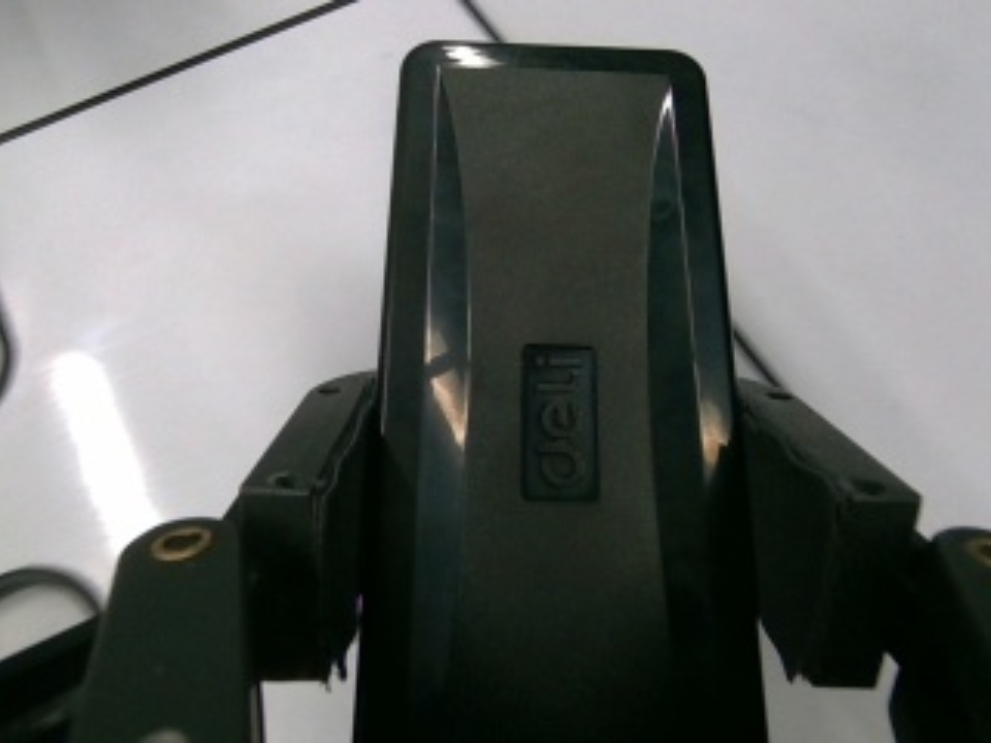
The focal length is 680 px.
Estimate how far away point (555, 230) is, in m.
0.08
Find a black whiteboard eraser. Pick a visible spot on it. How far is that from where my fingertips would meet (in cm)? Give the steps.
Where the fingertips would meet: pixel (529, 410), depth ≈ 11.2 cm
Black whiteboard eraser: pixel (549, 385), depth ≈ 7.8 cm
Ahead = object depth - fingertip depth = 7.8 - 11.2 = -3.4 cm
Right of the fingertips ≈ 0.0 cm
Down from the fingertips ≈ -0.5 cm
Straight-line distance = √(ahead² + right² + down²) = √((-3.4)² + 0.0² + (-0.5)²) = 3.4 cm
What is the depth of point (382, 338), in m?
0.08
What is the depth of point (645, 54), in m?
0.09
